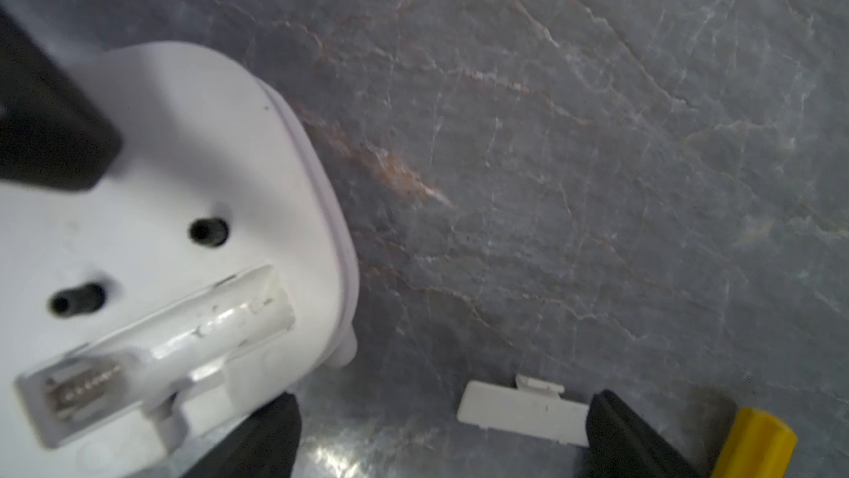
How far do I shift left or right to line up with the metal spring at x=85, y=386, in mm?
Answer:
78 millimeters to the left
As viewed from the wrist camera, by how much is the metal spring at x=85, y=386 above or below the gripper's line, in mm?
Answer:
26 millimeters up
What is the distance between the camera and the metal spring at x=85, y=386, in mm?
Answer:
around 72 millimeters
